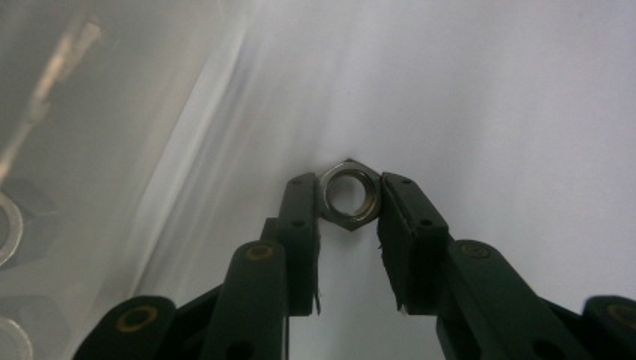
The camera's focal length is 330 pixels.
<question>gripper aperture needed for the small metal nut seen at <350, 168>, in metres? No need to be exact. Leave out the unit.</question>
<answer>0.02</answer>
